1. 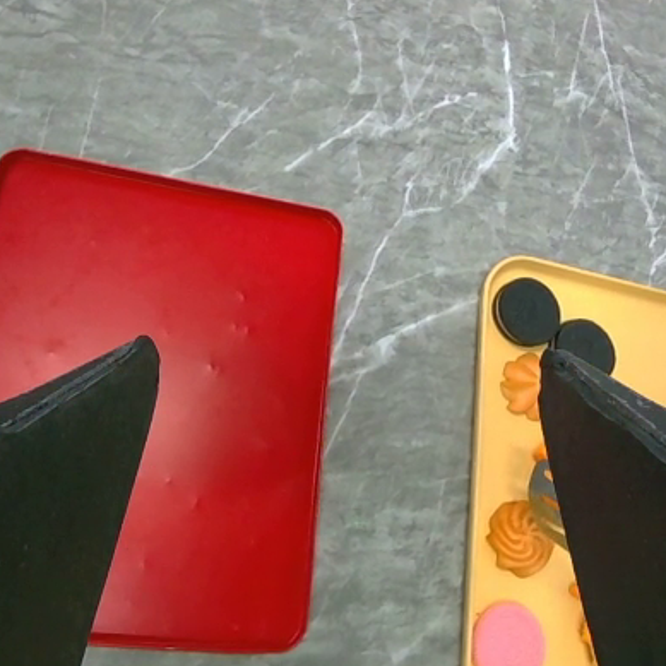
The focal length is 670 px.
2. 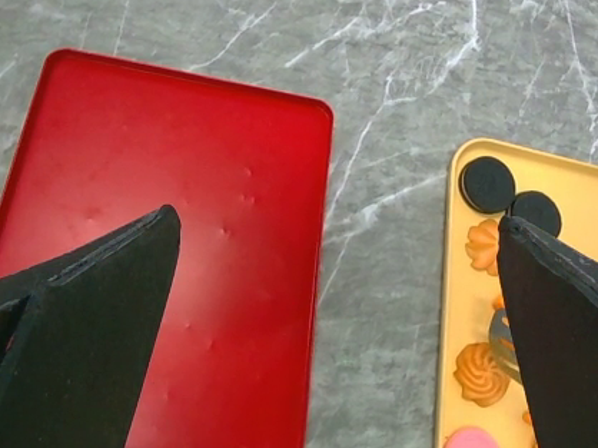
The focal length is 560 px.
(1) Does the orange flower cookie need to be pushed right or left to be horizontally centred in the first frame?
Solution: left
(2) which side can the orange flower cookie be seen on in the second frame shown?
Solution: right
